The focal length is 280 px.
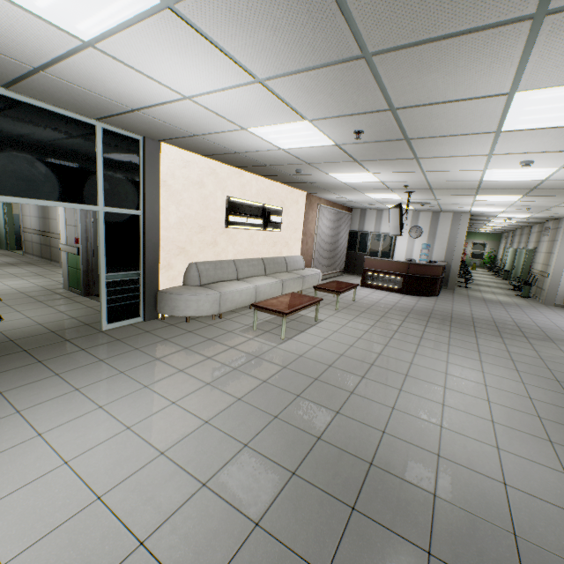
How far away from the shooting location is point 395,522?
1.99 meters

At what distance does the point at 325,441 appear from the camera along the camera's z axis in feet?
8.82

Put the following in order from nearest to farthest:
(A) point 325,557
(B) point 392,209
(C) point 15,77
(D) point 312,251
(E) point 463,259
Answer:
(A) point 325,557
(C) point 15,77
(B) point 392,209
(D) point 312,251
(E) point 463,259

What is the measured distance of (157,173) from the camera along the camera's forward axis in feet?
16.7

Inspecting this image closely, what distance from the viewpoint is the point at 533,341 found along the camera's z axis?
6.25 metres

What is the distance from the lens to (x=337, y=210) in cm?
1234

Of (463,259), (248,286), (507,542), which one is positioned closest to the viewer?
(507,542)

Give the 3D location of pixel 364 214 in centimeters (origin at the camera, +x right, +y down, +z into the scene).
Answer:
(409, -335, 1400)

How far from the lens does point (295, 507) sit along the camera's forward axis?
6.66 feet

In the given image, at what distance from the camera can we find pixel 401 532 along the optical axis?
192 centimetres

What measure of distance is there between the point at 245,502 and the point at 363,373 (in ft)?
8.36

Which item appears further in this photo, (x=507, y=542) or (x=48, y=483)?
(x=48, y=483)

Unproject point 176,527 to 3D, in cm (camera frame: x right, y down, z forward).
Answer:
(-68, 159, 183)

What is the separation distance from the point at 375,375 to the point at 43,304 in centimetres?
660

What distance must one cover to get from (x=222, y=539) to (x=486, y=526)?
185 centimetres

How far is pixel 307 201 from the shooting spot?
10.0m

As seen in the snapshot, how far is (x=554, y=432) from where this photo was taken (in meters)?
3.14

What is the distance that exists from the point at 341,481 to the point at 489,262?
30514 mm

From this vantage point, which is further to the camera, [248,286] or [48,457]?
[248,286]

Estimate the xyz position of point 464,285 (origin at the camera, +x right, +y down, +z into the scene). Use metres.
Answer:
(9.04, 0.20, 13.94)

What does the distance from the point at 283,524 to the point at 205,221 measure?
555cm

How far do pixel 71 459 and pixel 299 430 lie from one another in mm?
1935

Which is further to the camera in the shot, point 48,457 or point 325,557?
point 48,457
